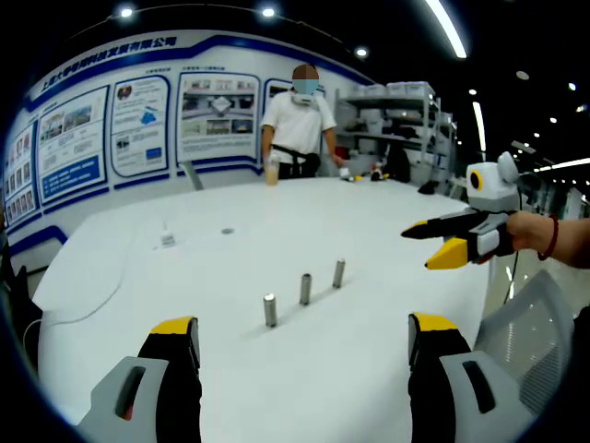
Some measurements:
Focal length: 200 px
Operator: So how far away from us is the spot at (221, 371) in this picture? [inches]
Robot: Approx. 6.8 in.
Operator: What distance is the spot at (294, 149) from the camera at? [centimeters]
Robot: Approx. 143.3 cm.
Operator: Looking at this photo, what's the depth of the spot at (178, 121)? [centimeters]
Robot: Approx. 152.3 cm.
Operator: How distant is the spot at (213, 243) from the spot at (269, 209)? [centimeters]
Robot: Approx. 29.6 cm.
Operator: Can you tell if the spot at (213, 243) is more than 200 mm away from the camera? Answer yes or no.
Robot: Yes.
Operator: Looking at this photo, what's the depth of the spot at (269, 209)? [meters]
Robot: Approx. 0.711 m.
